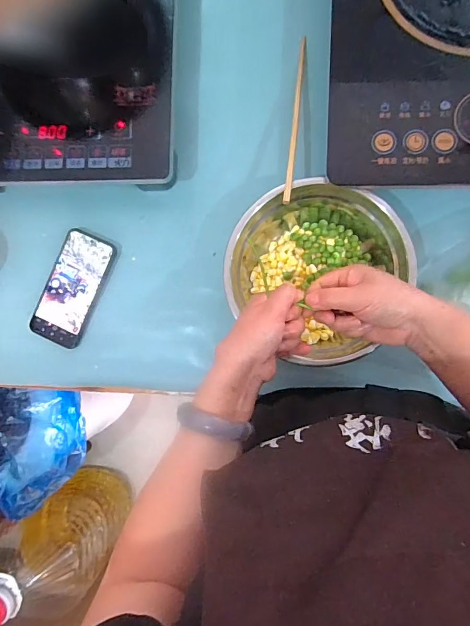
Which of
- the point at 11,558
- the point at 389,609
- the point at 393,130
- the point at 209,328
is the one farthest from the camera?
the point at 11,558

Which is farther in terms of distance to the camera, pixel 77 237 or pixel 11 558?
pixel 11 558

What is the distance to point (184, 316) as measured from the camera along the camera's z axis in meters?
0.542

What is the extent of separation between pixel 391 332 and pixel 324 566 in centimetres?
24.6

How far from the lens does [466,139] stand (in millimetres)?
424

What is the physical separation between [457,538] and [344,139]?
0.394 m

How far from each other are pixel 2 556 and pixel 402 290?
1328 mm

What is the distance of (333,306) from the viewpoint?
380mm

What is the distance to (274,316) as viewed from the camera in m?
0.365

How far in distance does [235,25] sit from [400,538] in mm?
632

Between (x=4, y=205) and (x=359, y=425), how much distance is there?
548mm

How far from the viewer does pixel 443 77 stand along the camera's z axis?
43.4 cm

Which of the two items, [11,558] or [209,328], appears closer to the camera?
[209,328]

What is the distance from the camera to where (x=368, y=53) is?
0.438m

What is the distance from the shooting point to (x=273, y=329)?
0.364 metres

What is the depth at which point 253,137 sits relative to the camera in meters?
0.543

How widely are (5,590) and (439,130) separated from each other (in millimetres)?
1169

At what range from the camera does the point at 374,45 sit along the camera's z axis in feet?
1.437

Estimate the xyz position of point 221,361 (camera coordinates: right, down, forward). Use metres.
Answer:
(-0.013, 0.044, 0.361)

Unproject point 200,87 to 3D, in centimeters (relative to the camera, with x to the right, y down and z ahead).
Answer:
(-4.8, -31.0, 54.4)

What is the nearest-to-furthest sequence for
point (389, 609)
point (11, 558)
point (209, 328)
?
point (389, 609) → point (209, 328) → point (11, 558)

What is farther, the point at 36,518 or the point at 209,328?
the point at 36,518

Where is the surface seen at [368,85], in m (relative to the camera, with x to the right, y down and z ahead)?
(0.147, -0.252, 0.438)
